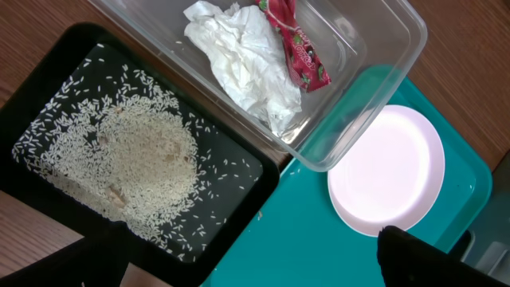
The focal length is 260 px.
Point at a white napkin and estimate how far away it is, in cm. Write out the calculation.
Location: (234, 35)
Edges: (219, 81), (280, 38)
Span in pixels = sqrt((280 - 219)^2 + (81 - 38)^2) = 75 px
True span: about 8.7 cm
Depth = focal length * true span / span in pixels = 260 * 8.7 / 75 = 30.2 cm
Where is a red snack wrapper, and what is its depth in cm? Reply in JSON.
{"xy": [311, 78], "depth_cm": 28.8}
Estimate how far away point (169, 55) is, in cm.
27.6
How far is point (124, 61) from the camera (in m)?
0.295
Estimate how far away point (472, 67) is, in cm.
39.8
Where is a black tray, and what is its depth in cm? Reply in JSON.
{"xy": [236, 206], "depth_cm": 34.2}
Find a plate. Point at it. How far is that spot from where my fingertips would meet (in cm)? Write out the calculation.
Where the fingertips would meet: at (253, 235), depth: about 9.5 cm
Plate: at (385, 179), depth: about 37.9 cm
Ahead = object depth - fingertip depth = 37.9 - 9.5 = 28.4 cm
Right of the fingertips: about 19.1 cm
Down from the fingertips: about 1.8 cm
Total distance = sqrt(ahead^2 + right^2 + down^2) = sqrt(28.4^2 + 19.1^2 + 1.8^2) = 34.3 cm
